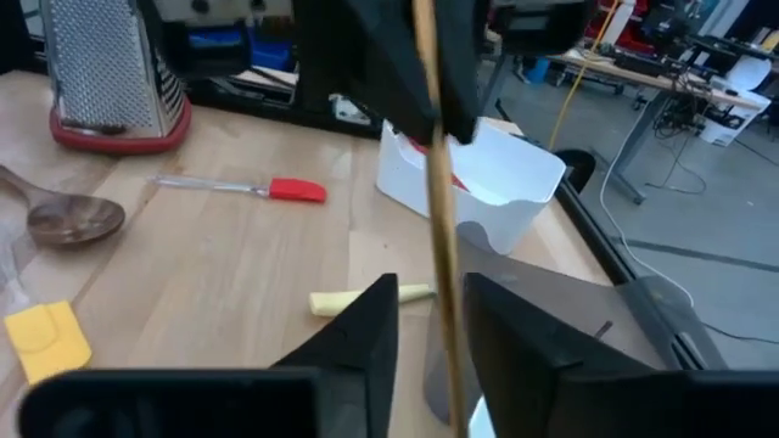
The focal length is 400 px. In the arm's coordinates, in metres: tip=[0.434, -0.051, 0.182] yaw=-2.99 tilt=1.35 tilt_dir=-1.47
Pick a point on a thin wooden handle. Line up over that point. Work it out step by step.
Thin wooden handle: pixel (440, 162)
Where the gripper would land: (429, 289)
Error right in the picture ≈ -0.005 m, ignoring height (the point only appears right of the landing spot because of the viewpoint)
Error up in the picture ≈ 0.017 m
Picture right, in the arm's axes = (cos(yaw), sin(yaw)) = (cos(-2.99), sin(-2.99)) = (-0.989, -0.151)
Picture up, in the arm's axes = (-sin(yaw), cos(yaw)) = (0.151, -0.989)
Move = error right · picture right + error up · picture up = -0.005 · (-0.989, -0.151) + 0.017 · (0.151, -0.989) = (0.008, -0.016) m
New position = tip + move = (0.434, -0.051) + (0.008, -0.016) = (0.442, -0.067) m
Length of the move = √(0.008² + (-0.016)²) = 0.018 m
Lined up to begin with (within 0.02 m)? 0.018 < 0.02, so yes
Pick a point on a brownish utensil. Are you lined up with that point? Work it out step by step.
Brownish utensil: pixel (71, 219)
Where the gripper would land: (429, 289)
Error right in the picture ≈ -0.231 m
Error up in the picture ≈ 0.172 m
Picture right, in the arm's axes = (cos(yaw), sin(yaw)) = (cos(-2.99), sin(-2.99)) = (-0.989, -0.151)
Picture up, in the arm's axes = (-sin(yaw), cos(yaw)) = (0.151, -0.989)
Move = error right · picture right + error up · picture up = -0.231 · (-0.989, -0.151) + 0.172 · (0.151, -0.989) = (0.254, -0.135) m
New position = tip + move = (0.434, -0.051) + (0.254, -0.135) = (0.688, -0.186) m
Length of the move = √(0.254² + (-0.135)²) = 0.288 m
Lined up (within 0.02 m)? 0.288 ≥ 0.02, so no
